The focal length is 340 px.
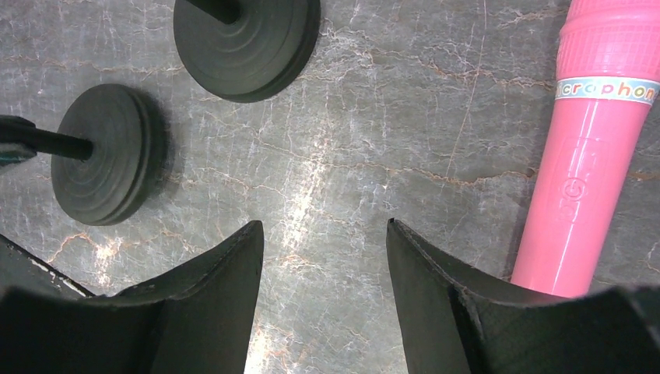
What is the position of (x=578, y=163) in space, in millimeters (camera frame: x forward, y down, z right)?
(152, -11, 114)

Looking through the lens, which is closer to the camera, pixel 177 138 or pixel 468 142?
pixel 468 142

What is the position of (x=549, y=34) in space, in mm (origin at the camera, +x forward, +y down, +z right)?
(178, -82, 119)

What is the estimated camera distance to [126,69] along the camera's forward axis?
0.907 ft

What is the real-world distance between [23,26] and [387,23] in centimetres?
34.2

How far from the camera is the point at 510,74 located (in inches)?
7.31

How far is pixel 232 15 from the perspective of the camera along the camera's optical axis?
21.4 cm

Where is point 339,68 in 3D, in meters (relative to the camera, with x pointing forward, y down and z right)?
(0.217, -0.077, 0.007)

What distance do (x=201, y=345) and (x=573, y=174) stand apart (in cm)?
16.7

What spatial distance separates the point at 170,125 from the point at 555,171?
26.1 centimetres

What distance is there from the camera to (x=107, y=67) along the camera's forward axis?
0.284 meters

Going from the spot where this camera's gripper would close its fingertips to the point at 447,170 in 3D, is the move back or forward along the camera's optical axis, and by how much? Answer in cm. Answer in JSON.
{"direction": "forward", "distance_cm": 5.2}

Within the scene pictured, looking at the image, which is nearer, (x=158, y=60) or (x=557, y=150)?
(x=557, y=150)

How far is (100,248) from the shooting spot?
0.305m

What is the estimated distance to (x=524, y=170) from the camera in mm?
188

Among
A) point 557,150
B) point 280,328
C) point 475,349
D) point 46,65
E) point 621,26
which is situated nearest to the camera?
point 475,349

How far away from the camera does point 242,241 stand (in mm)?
112

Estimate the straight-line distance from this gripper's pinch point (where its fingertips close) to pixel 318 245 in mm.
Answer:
86

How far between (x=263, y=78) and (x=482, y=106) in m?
0.136

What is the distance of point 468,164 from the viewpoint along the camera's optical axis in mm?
197

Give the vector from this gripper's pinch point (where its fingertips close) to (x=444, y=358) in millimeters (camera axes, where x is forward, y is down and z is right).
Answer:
(-72, 23, 28)

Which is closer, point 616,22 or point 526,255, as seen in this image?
point 616,22

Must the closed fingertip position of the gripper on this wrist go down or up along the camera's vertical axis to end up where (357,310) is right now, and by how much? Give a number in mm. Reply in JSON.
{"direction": "down", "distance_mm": 66}

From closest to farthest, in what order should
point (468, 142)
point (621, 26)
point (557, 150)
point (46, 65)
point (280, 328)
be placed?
1. point (621, 26)
2. point (557, 150)
3. point (468, 142)
4. point (280, 328)
5. point (46, 65)

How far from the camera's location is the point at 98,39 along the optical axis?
284 mm

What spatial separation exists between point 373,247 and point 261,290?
0.093m

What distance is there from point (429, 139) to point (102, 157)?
0.245 metres
